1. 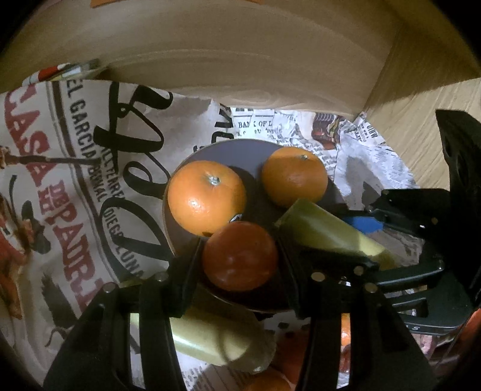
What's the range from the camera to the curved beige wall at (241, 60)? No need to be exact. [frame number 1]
It's 8 inches away.

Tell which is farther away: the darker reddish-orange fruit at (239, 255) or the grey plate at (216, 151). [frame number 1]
The grey plate is the more distant one.

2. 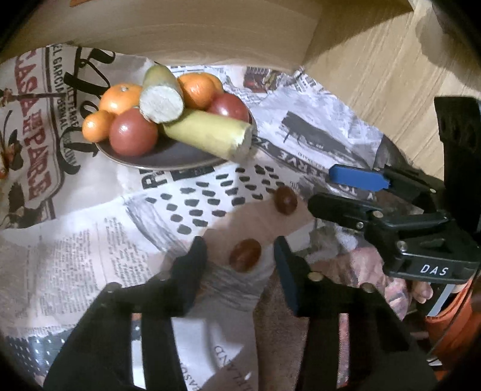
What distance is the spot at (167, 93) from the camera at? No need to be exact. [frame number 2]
Somewhere near 4 inches.

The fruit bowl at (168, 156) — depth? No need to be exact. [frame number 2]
Roughly 6 inches.

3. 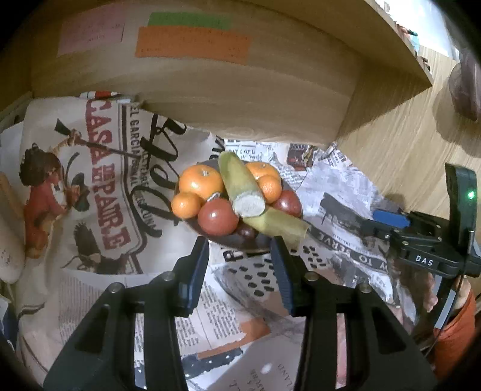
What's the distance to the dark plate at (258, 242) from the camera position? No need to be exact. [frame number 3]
The dark plate at (258, 242) sits about 9 inches away.

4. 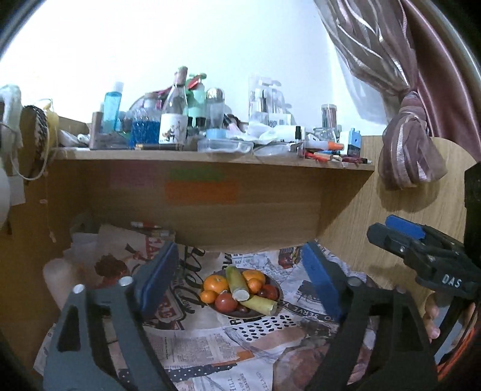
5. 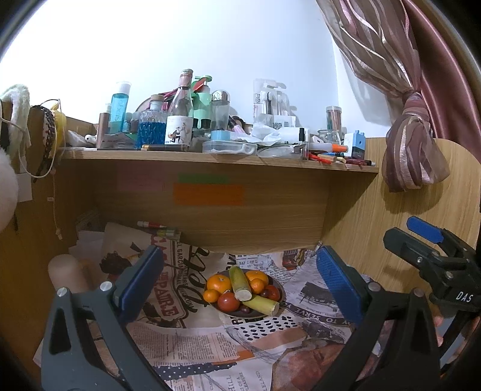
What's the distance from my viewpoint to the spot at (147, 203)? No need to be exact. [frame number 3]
9 inches, roughly.

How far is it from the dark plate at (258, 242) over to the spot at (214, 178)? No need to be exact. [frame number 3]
The distance is about 4 inches.

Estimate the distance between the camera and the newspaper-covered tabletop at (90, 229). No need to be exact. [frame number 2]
Somewhere near 4 inches.

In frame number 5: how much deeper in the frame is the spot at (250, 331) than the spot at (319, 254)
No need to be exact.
It's 8 inches farther away.

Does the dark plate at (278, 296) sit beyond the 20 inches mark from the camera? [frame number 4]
no

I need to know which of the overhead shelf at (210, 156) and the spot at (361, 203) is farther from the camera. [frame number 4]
The spot at (361, 203).

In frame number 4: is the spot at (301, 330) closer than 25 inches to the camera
yes

